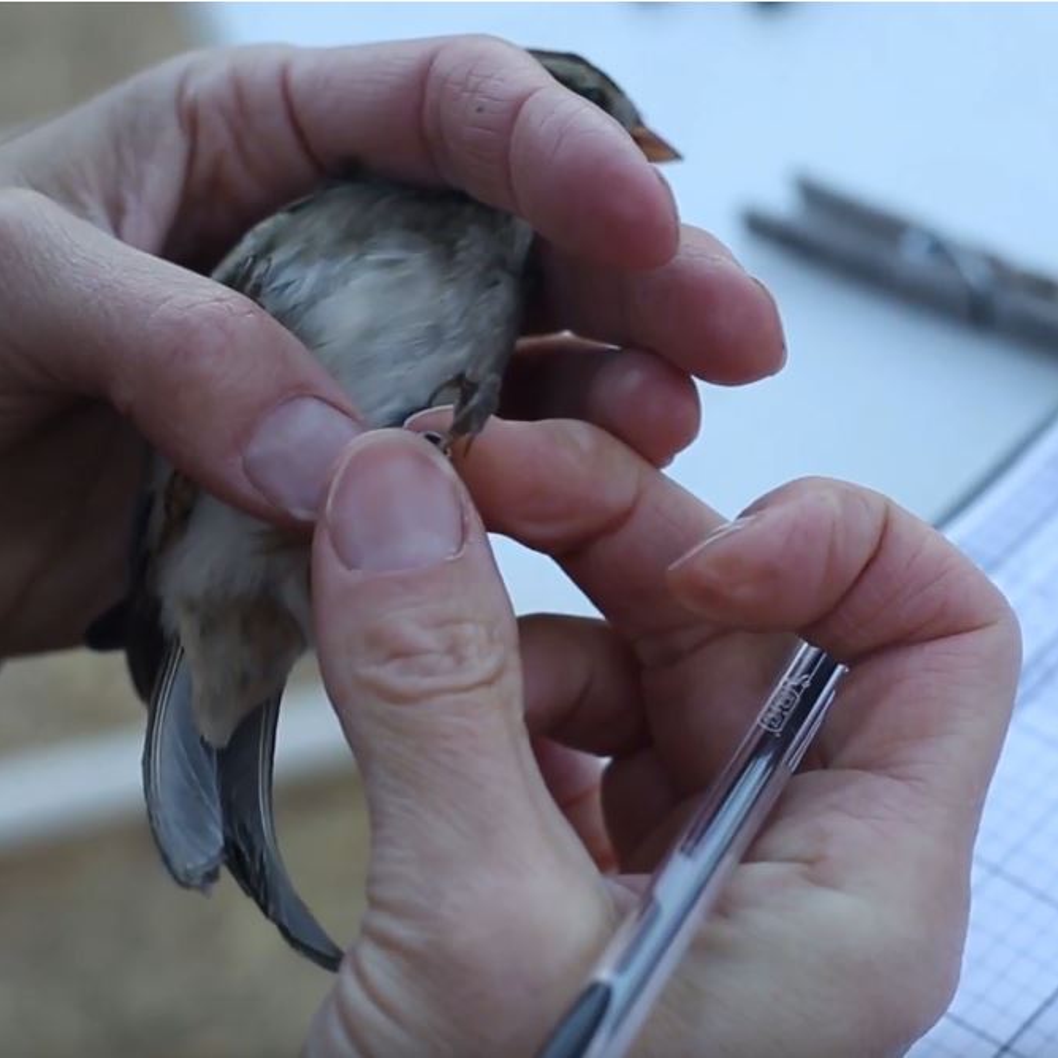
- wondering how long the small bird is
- I'd put the small bird at 5.3 in.
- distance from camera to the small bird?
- I'd say 17.6 in.
